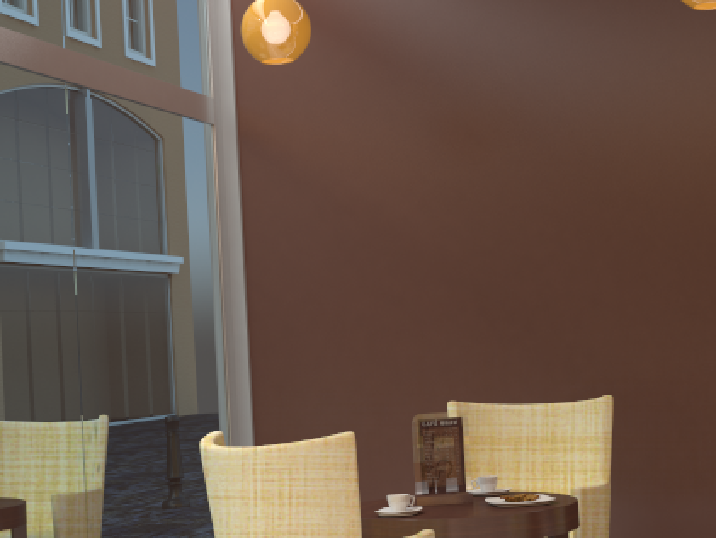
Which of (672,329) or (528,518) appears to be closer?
(528,518)

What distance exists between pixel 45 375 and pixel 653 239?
300 cm

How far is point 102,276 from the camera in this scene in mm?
6755

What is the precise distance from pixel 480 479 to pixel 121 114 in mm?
2530

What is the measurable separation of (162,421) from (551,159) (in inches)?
91.1

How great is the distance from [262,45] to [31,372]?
1.65 m

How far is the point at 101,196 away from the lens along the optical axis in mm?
6792

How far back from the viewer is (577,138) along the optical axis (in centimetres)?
749

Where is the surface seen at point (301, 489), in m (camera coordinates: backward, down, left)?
(-4.52, 0.66, 0.17)

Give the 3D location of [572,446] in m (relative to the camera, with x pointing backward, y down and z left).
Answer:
(-6.40, 0.75, -0.91)

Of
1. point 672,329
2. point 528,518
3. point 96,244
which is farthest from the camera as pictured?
point 672,329

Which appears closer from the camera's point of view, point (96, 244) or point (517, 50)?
point (96, 244)

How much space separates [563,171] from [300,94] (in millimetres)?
1487

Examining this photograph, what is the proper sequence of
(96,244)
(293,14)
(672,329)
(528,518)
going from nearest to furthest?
(528,518) → (293,14) → (96,244) → (672,329)

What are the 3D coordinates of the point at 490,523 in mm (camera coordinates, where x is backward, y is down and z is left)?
(-5081, 856, -446)

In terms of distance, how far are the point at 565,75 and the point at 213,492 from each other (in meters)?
3.55

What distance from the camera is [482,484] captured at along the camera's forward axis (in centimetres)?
577

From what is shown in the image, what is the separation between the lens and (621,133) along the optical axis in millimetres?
7403

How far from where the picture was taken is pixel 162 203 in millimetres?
7380

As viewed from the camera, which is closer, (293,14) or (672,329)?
(293,14)

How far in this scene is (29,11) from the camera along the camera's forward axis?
632 centimetres

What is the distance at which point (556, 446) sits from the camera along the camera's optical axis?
254 inches

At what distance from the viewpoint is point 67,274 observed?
254 inches
